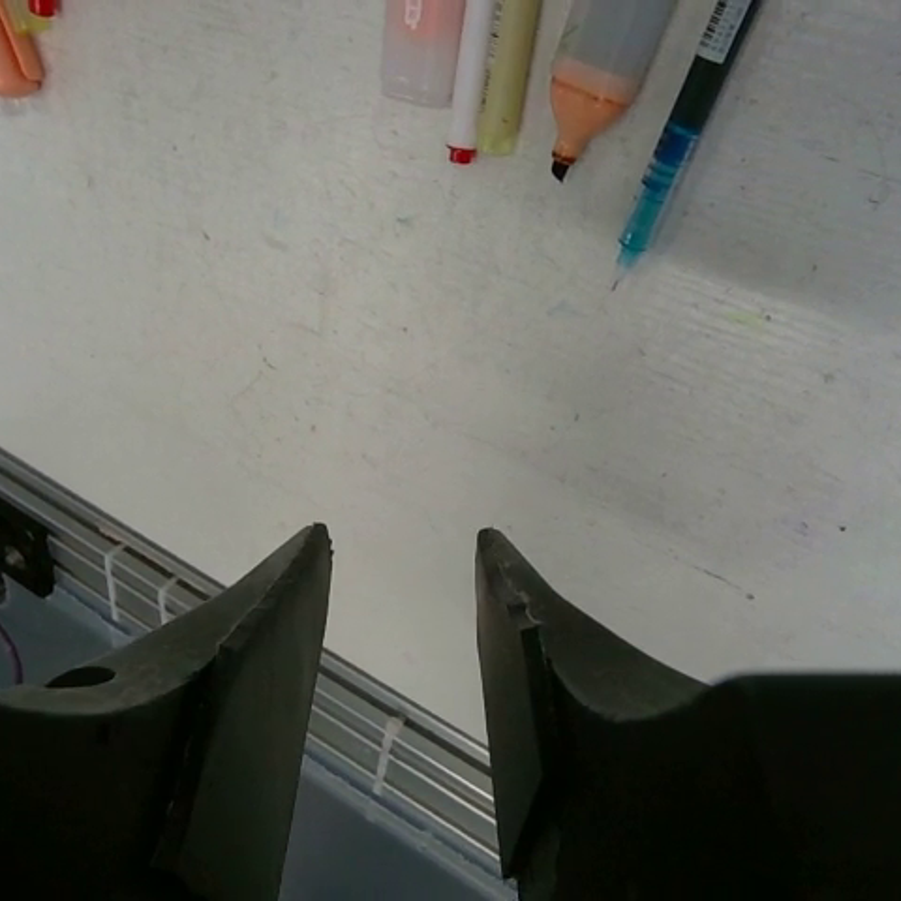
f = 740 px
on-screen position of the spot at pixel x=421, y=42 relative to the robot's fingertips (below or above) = Above.
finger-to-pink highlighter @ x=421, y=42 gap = 0.147m.
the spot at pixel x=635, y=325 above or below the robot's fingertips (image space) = Above.
